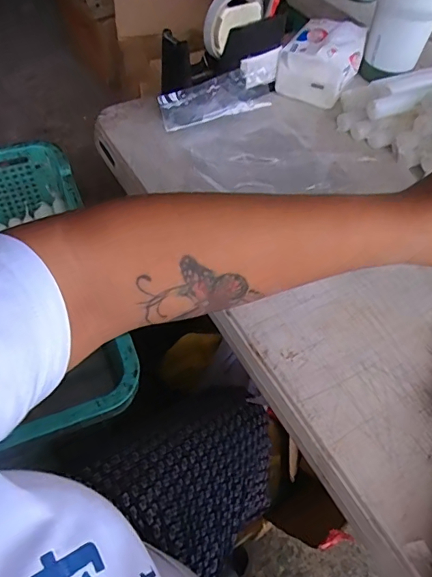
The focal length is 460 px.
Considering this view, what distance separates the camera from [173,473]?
19.14 inches

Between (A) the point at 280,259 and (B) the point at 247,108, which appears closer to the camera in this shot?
(A) the point at 280,259

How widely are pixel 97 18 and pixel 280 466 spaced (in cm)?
161.4

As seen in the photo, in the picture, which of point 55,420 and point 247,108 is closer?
point 55,420

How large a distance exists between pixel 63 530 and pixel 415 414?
28.8cm

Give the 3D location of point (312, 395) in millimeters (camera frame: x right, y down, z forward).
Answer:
(81, 90, 386)

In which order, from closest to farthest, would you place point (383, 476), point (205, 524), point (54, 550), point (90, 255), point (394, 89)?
1. point (54, 550)
2. point (90, 255)
3. point (383, 476)
4. point (205, 524)
5. point (394, 89)

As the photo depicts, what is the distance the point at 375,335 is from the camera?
1.386 feet

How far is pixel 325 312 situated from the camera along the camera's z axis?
438mm

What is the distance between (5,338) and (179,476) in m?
0.33

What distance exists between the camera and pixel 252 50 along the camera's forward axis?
1.943 ft

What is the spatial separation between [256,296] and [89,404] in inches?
11.90

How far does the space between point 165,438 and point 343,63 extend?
1.742ft

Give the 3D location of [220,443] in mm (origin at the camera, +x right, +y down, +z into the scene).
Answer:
(5, 180, 531)

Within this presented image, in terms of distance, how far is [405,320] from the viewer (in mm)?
434

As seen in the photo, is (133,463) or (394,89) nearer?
(133,463)

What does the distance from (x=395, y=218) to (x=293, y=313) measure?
0.17m

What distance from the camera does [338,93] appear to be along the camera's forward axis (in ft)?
2.06

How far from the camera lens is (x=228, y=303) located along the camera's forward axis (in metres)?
0.30

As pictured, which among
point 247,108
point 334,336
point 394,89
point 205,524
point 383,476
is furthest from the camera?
point 247,108

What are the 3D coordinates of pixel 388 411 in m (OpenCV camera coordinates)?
(0.144, 0.102, 0.380)

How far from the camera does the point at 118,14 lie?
1.35 metres

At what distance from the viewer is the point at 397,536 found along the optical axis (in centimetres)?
32.7
